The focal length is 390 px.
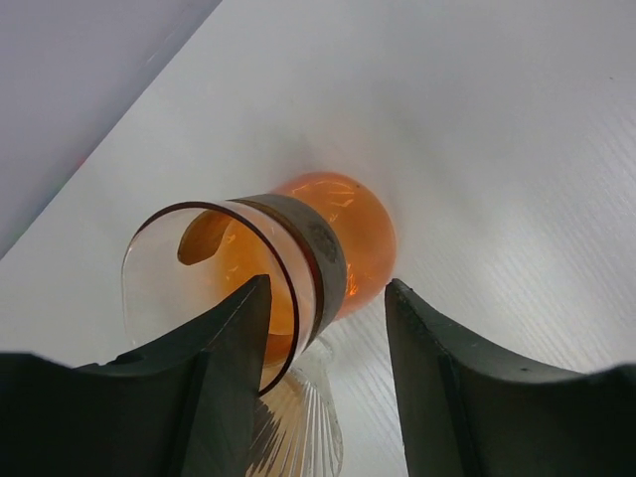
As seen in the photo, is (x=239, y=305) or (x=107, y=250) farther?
(x=107, y=250)

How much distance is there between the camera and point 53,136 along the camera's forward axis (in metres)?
0.279

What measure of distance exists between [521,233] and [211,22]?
229mm

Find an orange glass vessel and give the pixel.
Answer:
[334, 234]

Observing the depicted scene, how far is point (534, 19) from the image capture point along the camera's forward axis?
0.190 m

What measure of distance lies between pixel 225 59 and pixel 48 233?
22.2cm

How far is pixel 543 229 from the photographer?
0.668 feet

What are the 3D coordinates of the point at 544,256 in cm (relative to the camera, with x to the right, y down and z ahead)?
(11.8, 0.9, 20.6)

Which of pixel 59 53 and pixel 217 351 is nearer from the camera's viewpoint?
pixel 217 351

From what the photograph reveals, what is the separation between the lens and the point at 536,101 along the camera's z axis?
0.195 meters

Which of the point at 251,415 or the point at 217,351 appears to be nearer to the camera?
the point at 217,351

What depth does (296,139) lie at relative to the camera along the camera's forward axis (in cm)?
24.2

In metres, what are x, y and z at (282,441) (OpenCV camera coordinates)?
(-0.028, 0.142, 0.271)

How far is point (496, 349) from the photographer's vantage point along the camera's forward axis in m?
0.082

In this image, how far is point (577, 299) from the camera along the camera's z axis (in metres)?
0.204

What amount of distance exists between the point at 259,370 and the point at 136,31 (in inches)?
9.08

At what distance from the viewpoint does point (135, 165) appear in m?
0.288

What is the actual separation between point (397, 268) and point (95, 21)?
22.7cm
